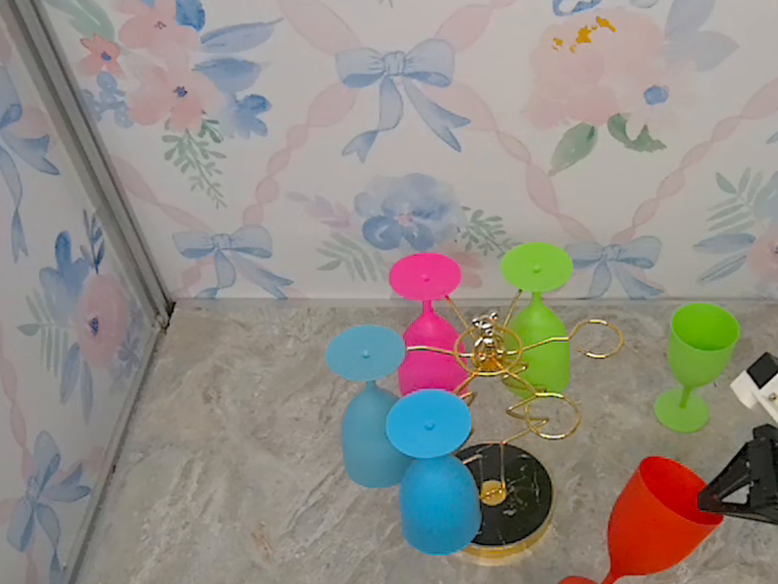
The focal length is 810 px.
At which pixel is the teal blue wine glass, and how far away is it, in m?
(368, 355), 0.773 m
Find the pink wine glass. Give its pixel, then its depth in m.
(434, 356), 0.775 m
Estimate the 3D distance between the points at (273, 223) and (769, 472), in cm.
80.7
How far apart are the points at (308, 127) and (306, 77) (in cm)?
7.0
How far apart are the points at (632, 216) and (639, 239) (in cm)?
4.3
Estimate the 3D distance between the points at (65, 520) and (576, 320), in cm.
74.2
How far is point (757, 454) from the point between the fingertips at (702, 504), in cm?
8.2
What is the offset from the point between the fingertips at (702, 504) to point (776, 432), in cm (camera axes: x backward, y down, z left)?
7.0, -6.8, -4.3
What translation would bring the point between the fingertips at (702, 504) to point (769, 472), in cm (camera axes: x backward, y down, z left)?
9.6, -3.8, -2.9
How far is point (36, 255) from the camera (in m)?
0.960
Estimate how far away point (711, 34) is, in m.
0.949
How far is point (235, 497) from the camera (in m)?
1.030
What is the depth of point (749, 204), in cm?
114.0
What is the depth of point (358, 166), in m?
1.086
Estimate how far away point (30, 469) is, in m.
0.937
